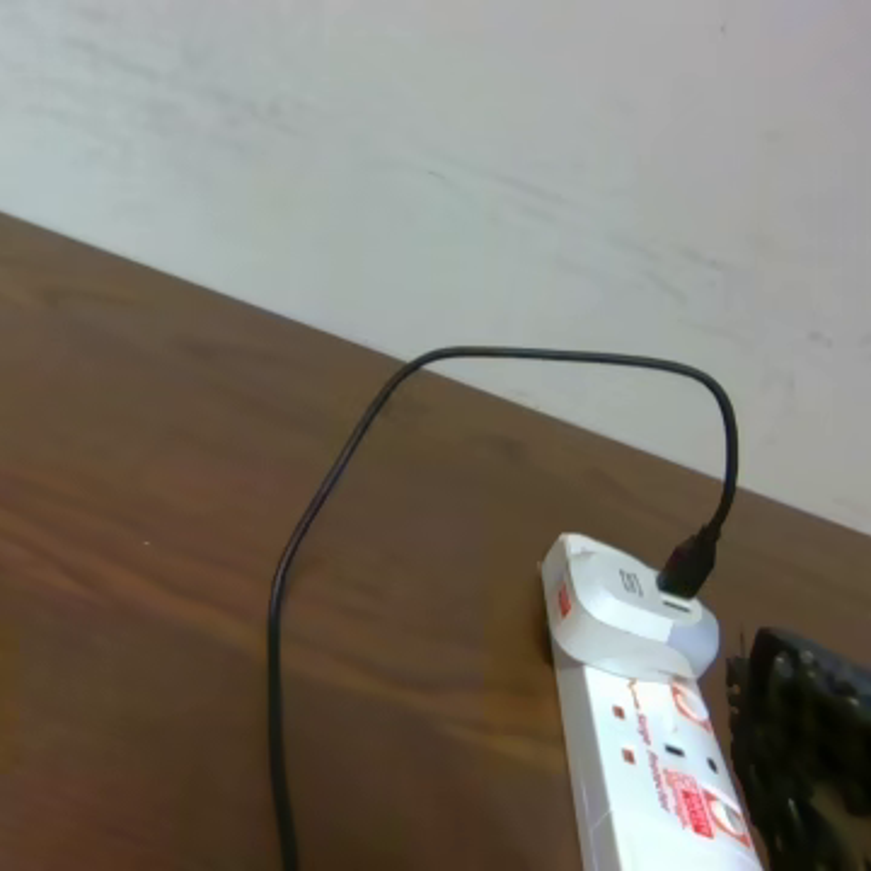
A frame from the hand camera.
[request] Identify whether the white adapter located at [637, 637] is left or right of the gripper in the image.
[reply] right
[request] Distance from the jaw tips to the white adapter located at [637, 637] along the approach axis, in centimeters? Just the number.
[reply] 19.8
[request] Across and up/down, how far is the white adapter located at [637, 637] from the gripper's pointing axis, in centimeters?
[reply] 13.4 right; 14.8 down
